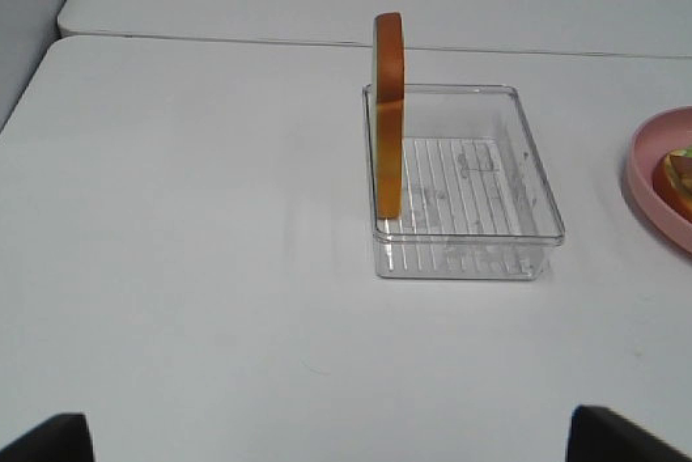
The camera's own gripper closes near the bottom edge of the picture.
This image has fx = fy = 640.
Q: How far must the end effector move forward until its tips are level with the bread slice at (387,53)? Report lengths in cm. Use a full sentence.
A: Along the gripper's pointing direction, the bread slice at (387,53) lies ahead of the fingertips by 37.3 cm.
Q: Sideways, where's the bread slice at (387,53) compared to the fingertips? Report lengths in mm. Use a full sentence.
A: Taken left-right from the claw, the bread slice at (387,53) is located 46 mm to the right.
